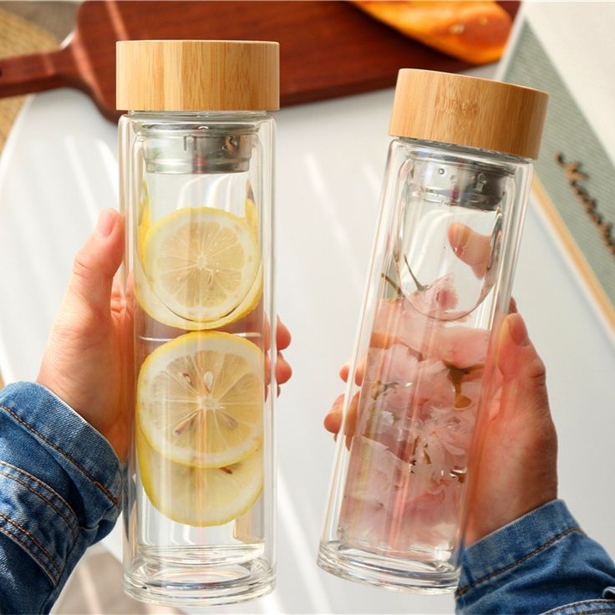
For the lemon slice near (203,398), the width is 5cm.
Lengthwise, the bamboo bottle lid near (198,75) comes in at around 7cm.
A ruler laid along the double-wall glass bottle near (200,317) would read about 24cm.
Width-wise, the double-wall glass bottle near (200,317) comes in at 6cm.
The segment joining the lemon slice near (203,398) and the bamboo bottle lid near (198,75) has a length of 13cm.
